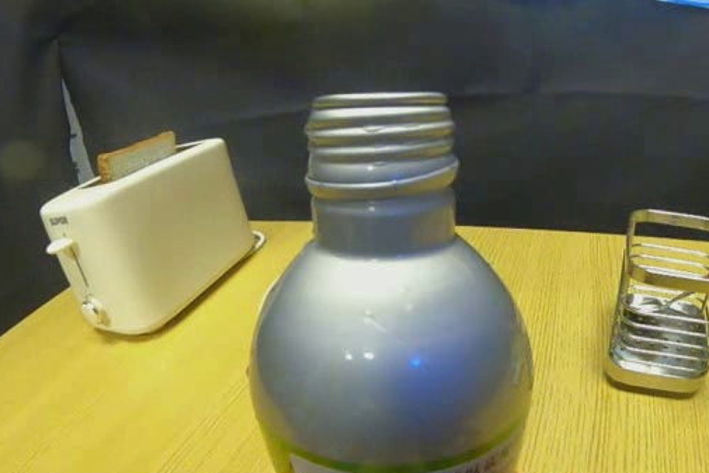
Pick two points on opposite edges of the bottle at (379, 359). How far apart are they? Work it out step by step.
Physical size ≈ 5.3 cm
Edges: (252, 345), (531, 376)
Size in pixels = sqrt((531 - 252)^2 + (376 - 345)^2) = 281 px
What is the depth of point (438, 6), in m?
0.46
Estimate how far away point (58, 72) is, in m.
0.68
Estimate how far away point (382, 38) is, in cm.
50.6
